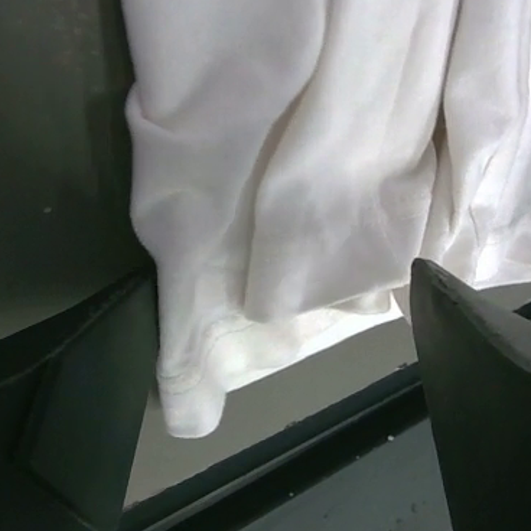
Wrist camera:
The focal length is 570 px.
Align with the hem at 191,396: left or right?
Left.
